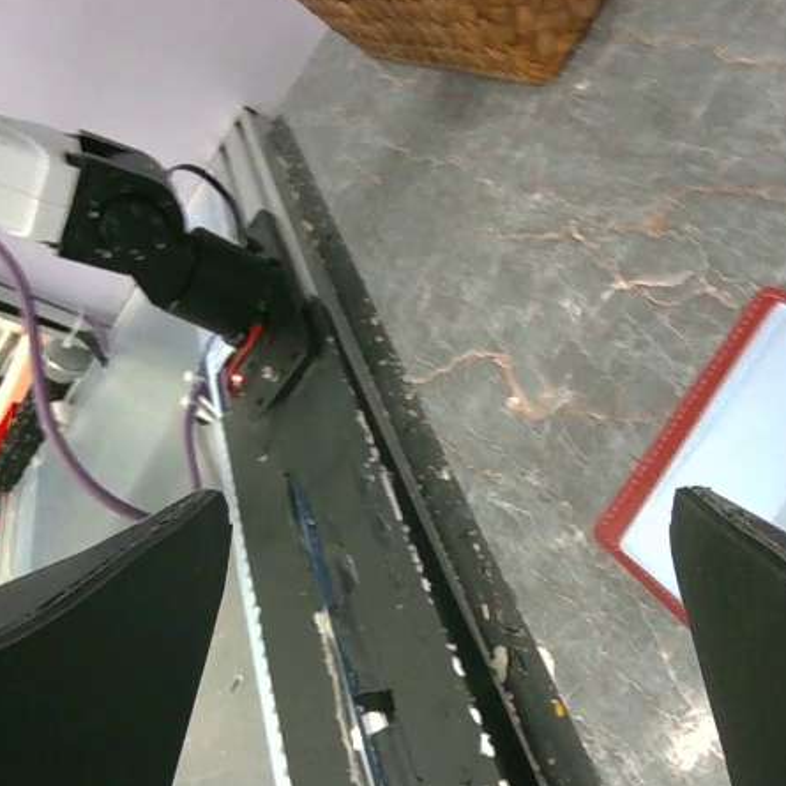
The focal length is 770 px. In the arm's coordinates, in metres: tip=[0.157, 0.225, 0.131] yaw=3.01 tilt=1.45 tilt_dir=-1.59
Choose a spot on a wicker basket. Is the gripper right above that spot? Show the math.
Wicker basket: pixel (504, 32)
Where the gripper would land: (741, 617)
Gap right in the image ~ -0.041 m
Gap up in the image ~ 0.277 m
Image right, in the arm's axes = (cos(yaw), sin(yaw)) = (cos(3.01), sin(3.01)) = (-0.991, 0.131)
Image up, in the arm's axes = (-sin(yaw), cos(yaw)) = (-0.131, -0.991)
Move = gap right * image right + gap up * image up = -0.041 * (-0.991, 0.131) + 0.277 * (-0.131, -0.991) = (0.004, -0.280) m
Goal = tip + move = (0.157, 0.225) + (0.004, -0.280) = (0.161, -0.055) m
Length of the move = sqrt(0.004**2 + (-0.280)**2) = 0.280 m
Lined up (within 0.02 m)? 0.280 >= 0.02, so no
